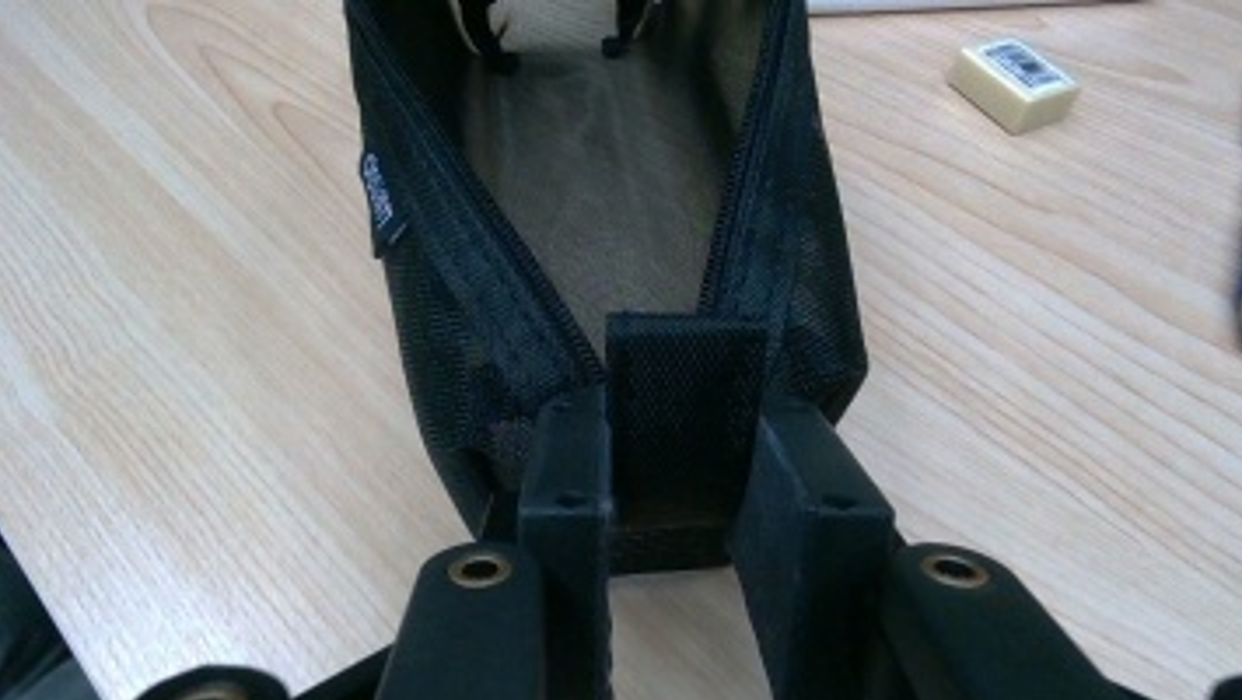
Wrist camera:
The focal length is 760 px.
### In terms of width, is the small eraser smaller than 4 cm? Format: JSON
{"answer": true}

### With the gripper camera fixed, should the small eraser be shifted right or left to centre it horizontally? Format: JSON
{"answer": "left"}

